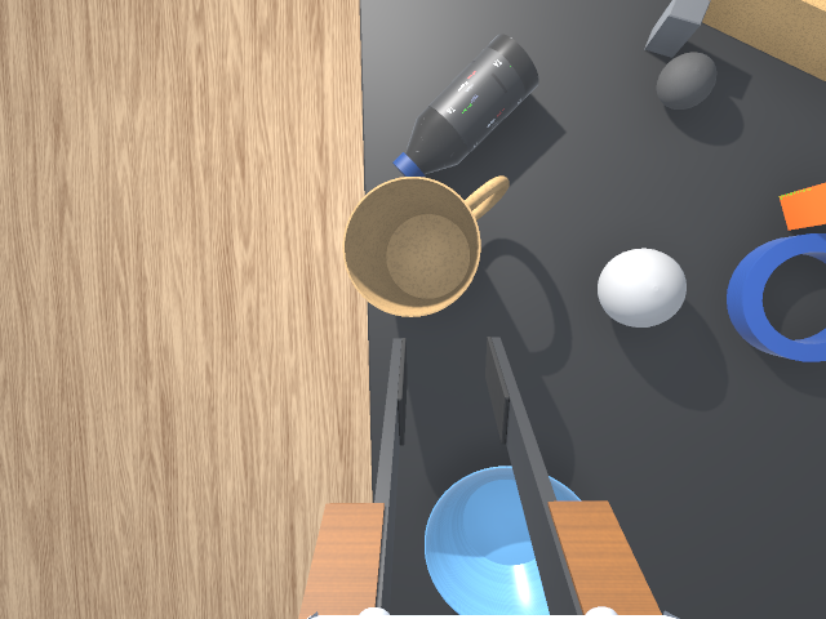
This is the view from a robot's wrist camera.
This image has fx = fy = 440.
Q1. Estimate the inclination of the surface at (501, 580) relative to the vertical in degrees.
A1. ~39°

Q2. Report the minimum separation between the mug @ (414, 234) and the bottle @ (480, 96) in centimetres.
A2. ~1.8 cm

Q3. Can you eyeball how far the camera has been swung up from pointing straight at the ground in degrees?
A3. ~9°

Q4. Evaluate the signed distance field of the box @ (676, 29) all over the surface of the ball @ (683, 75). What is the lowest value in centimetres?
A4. ~0.9 cm

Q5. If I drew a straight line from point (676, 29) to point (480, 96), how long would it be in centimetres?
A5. ~16.3 cm

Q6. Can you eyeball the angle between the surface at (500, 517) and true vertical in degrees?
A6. ~90°

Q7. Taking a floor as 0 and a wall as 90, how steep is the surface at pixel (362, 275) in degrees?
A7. ~87°

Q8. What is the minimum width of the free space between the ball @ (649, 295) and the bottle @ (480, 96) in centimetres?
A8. ~15.4 cm

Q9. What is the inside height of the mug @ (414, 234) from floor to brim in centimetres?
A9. ~11.0 cm

